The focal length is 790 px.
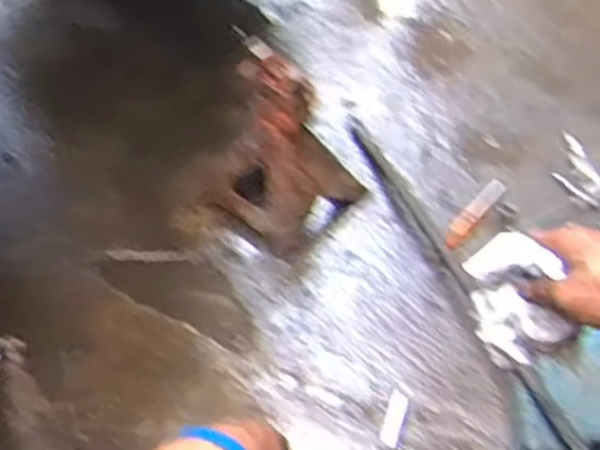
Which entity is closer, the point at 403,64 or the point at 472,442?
the point at 472,442

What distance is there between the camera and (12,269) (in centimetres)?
112.3

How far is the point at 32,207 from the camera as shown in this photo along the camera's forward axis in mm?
1204

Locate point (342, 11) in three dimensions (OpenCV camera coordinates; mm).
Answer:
(77, -388, 1432)

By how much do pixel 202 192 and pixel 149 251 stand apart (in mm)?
128

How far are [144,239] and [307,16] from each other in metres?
0.56

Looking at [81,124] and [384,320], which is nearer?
[384,320]

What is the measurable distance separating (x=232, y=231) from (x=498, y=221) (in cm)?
38.9

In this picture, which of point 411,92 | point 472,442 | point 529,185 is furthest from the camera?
point 411,92

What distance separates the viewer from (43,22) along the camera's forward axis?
1456mm

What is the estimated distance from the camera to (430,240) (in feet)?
3.69

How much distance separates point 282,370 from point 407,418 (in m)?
0.17

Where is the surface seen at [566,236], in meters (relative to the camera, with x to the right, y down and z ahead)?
(0.205, 0.009, 0.605)

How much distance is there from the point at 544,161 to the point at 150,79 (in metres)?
0.68

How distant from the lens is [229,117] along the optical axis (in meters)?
1.30

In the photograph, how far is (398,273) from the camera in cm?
112.3

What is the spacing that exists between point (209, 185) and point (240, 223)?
0.291 feet

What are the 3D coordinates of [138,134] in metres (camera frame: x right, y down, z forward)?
(-0.266, -0.148, 1.295)

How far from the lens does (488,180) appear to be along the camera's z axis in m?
1.24

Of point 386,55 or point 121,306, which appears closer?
point 121,306

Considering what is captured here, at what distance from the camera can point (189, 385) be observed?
3.340 feet

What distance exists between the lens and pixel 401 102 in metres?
1.33

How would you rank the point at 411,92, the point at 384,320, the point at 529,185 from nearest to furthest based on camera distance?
the point at 384,320 < the point at 529,185 < the point at 411,92
